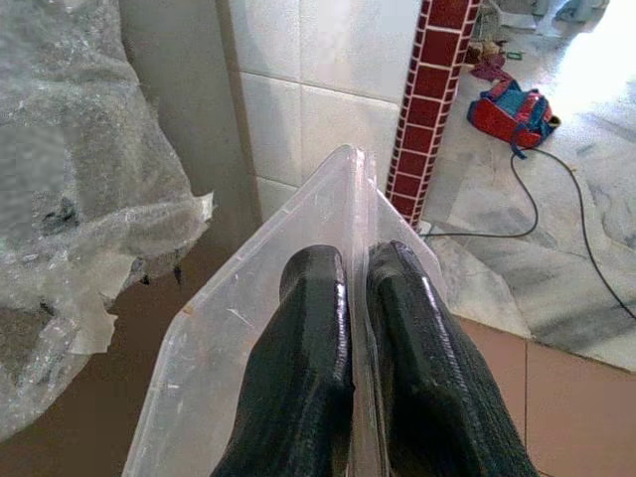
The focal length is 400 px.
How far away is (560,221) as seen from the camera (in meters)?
1.099

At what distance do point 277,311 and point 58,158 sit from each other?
0.861ft

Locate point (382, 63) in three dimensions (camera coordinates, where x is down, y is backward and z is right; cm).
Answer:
(-24.3, -57.7, 9.0)

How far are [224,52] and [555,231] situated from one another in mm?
942

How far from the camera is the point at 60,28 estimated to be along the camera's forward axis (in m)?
0.273

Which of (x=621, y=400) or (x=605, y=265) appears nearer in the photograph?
(x=621, y=400)

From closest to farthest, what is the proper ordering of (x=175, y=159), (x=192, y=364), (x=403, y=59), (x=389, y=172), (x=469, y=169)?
(x=192, y=364), (x=175, y=159), (x=403, y=59), (x=389, y=172), (x=469, y=169)

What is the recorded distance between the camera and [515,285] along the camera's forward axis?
950mm

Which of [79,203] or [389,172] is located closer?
[79,203]

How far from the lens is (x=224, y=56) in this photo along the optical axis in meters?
0.597

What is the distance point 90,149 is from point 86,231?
6.1 cm

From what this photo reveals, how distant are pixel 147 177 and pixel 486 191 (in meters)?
1.027

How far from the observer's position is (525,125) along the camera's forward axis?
1.320m

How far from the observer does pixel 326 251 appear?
9.0 cm

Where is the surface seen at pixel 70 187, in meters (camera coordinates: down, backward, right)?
(-0.032, -0.280, -0.173)

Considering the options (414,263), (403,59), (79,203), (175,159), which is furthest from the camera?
(403,59)

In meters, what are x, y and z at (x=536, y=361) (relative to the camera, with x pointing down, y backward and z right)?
(0.264, -0.828, 0.447)

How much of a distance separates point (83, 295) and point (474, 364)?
0.308m

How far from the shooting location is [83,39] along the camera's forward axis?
0.295 metres

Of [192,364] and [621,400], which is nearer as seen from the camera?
[192,364]

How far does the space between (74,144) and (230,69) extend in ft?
1.423

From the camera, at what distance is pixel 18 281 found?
258mm

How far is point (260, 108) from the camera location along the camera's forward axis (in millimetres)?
714
